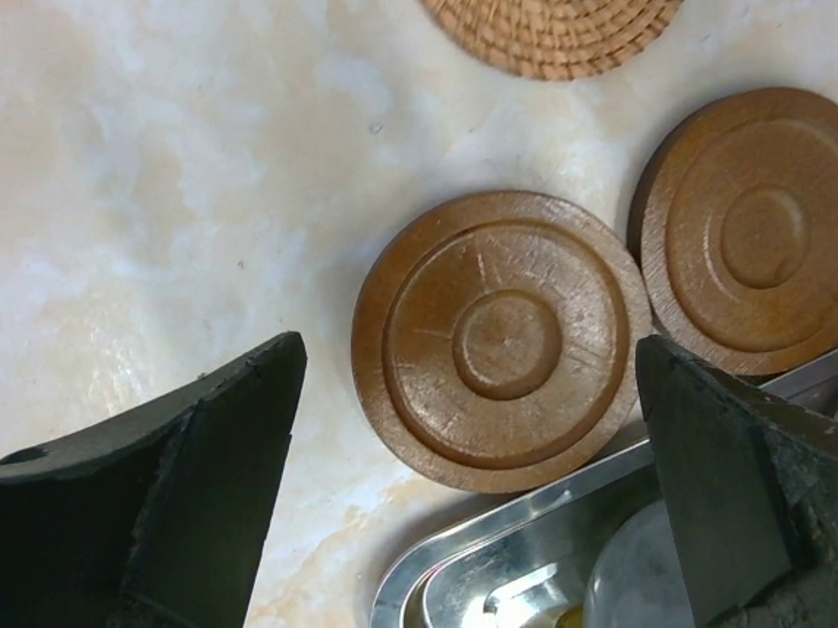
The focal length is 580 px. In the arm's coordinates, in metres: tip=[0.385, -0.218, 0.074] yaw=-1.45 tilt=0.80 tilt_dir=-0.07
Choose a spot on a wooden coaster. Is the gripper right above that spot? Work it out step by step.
Wooden coaster: at (501, 341)
Going straight down, the gripper lands at: (444, 320)
Gap right in the image ≈ 0.021 m
Gap up in the image ≈ -0.009 m
Image right, in the arm's axes = (cos(yaw), sin(yaw)) = (cos(-1.45), sin(-1.45)) = (0.121, -0.993)
Image up, in the arm's axes = (-sin(yaw), cos(yaw)) = (0.993, 0.121)
Move = gap right · image right + gap up · image up = 0.021 · (0.121, -0.993) + (-0.009) · (0.993, 0.121) = (-0.006, -0.022) m
Target = tip + move = (0.385, -0.218) + (-0.006, -0.022) = (0.379, -0.240) m
Length of the move = √((-0.006)² + (-0.022)²) = 0.023 m
Lined up (within 0.02 m)? 0.023 ≥ 0.02, so no
